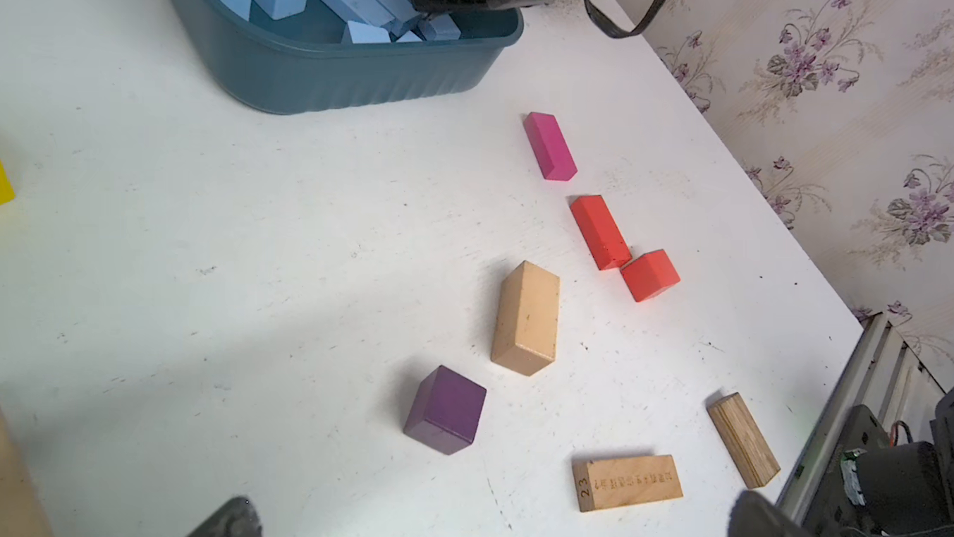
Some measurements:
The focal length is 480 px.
If the dark purple cube seen at x=443, y=411 and the red bar seen at x=599, y=230 were packed into a tray keeping their left-to-right order from the photo, which end would the red bar seen at x=599, y=230 go in, right or left?
[A] left
[B] right
B
Someone sees this photo reflected in a mirror. Which half, right or left, should they look at to find the dark-grained wooden bar seen at x=743, y=439?
[A] right
[B] left
B
Suppose the red bar seen at x=599, y=230 is dragged straight away from the dark-grained wooden bar seen at x=743, y=439. Which way does it move in the camera's view, right or left?
[A] right
[B] left
B
Flicking between left and right images of a stereo camera here, which would appear to jump less: the dark purple cube seen at x=443, y=411 or the red bar seen at x=599, y=230?
[A] the dark purple cube
[B] the red bar
B
If a robot misplaced the red cube seen at x=649, y=274 onto the dark purple cube seen at x=443, y=411's location, which direction in the image fixes it, left or right?
[A] right
[B] left
A
